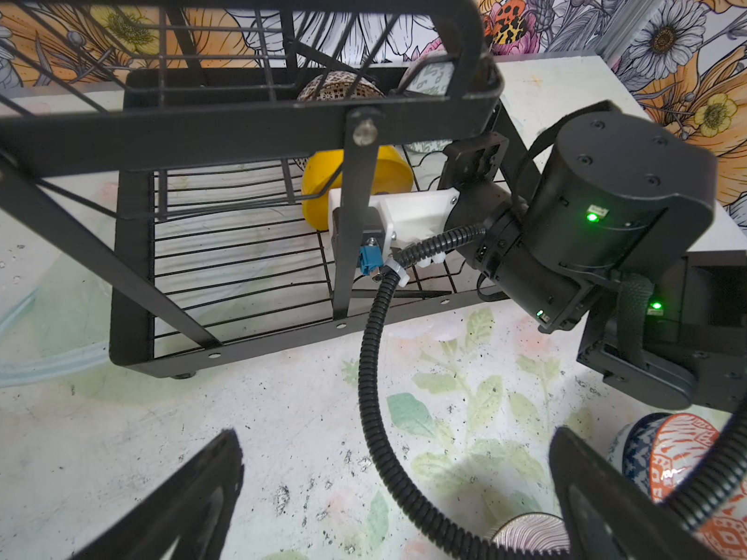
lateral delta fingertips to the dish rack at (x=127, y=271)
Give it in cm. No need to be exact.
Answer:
left: 11
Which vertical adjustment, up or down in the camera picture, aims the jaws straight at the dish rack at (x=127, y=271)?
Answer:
up
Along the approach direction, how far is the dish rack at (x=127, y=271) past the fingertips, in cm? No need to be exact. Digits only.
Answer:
5
